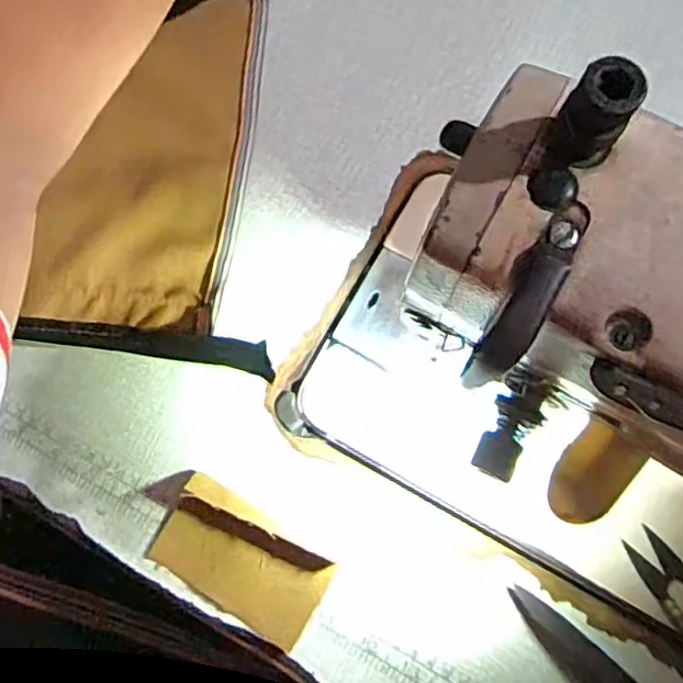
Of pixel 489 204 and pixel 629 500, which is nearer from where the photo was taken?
pixel 489 204

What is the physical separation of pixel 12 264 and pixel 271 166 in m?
0.194

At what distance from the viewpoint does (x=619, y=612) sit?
362mm

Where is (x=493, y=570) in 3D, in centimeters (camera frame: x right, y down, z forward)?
(8.3, 12.5, 36.9)

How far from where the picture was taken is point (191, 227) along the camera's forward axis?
1.344ft

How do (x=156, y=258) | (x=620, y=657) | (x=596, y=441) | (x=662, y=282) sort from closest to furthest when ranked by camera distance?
1. (x=662, y=282)
2. (x=596, y=441)
3. (x=620, y=657)
4. (x=156, y=258)

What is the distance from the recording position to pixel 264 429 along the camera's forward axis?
1.281ft

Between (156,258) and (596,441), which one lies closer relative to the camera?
(596,441)

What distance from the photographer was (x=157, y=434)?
1.284 ft

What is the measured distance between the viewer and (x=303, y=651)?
14.36 inches

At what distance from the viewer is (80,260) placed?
1.308 ft

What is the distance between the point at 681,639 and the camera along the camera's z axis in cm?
35.7

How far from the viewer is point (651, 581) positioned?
0.365m

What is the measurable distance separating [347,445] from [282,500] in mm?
48

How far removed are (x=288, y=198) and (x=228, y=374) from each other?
0.375ft

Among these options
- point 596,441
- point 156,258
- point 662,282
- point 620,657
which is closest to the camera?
point 662,282

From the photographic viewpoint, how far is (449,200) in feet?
0.609

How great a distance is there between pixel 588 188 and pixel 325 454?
9.69 inches

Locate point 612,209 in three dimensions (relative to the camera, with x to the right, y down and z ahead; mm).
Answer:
(72, -35, 181)

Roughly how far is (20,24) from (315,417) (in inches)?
9.48

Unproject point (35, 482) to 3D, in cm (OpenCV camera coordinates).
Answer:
(-17.6, 8.1, 39.1)

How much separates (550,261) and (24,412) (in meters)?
0.332

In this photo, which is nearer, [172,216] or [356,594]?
[356,594]
